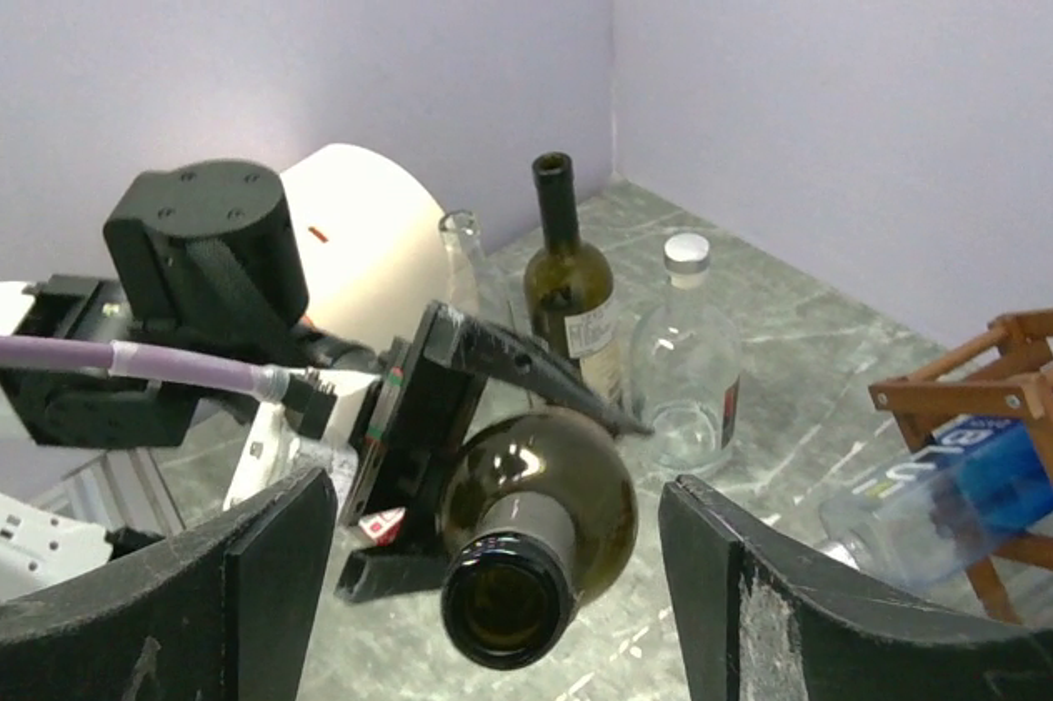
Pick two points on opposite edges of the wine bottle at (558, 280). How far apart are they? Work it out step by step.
True size ~ 7.2 cm
Endpoints: (523, 284), (613, 276)
Apparent size = sqrt((613 - 523)**2 + (284 - 276)**2) = 90 px
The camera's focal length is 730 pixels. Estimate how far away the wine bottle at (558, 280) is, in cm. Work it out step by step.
Distance from the camera = focal length * true size / apparent size = 730 * 7.2 / 90 = 58.4 cm
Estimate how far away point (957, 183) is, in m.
0.639
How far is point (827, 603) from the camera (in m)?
0.078
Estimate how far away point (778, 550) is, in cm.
9.8
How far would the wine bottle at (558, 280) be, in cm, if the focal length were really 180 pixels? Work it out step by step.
Distance from the camera = focal length * true size / apparent size = 180 * 7.2 / 90 = 14.4 cm
